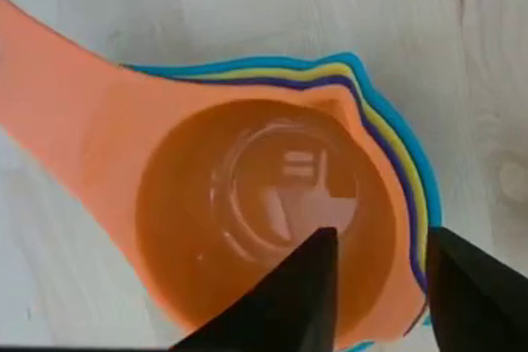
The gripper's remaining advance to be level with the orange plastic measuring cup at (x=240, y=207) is 4.0 centimeters.
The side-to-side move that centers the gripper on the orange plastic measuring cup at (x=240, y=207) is 3.8 centimeters left.
